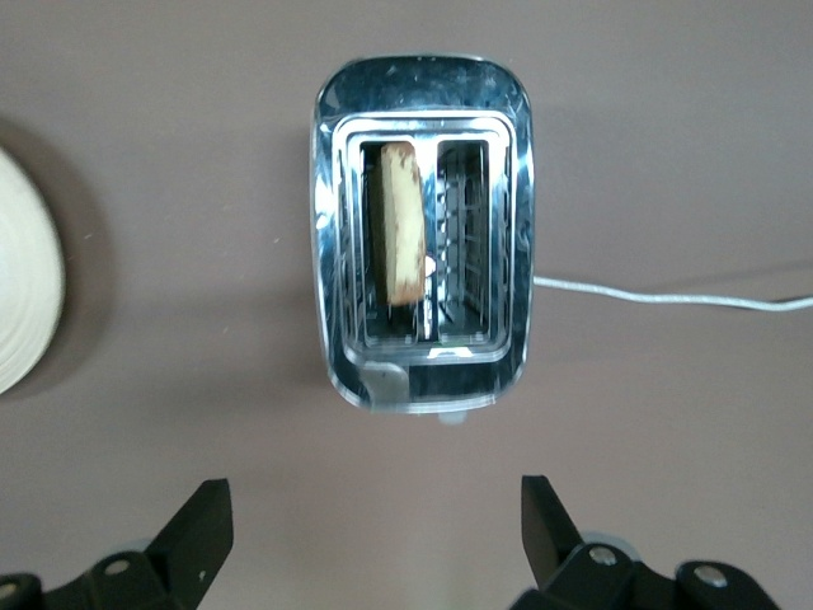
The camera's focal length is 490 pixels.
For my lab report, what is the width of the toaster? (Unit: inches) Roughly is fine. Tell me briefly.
6 inches wide.
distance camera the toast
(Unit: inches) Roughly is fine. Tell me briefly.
Around 12 inches.
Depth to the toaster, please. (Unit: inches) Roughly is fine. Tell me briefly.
Maybe 12 inches.
